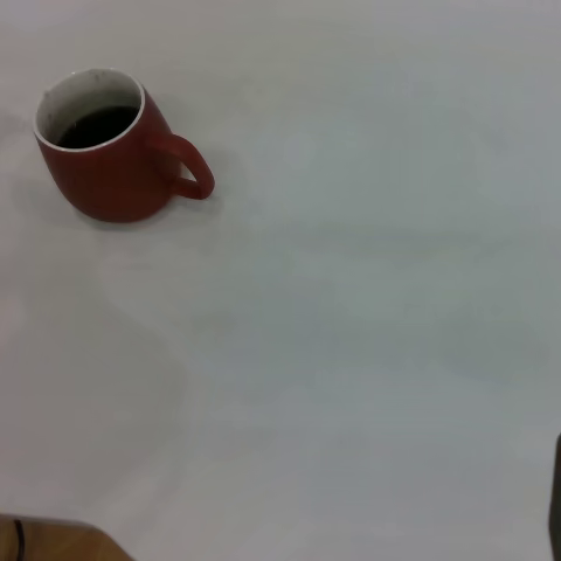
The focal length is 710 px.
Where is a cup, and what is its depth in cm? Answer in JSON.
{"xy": [112, 175], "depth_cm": 51.7}
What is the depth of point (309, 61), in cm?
65.4
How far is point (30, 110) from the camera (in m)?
0.626
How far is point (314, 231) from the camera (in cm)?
56.1
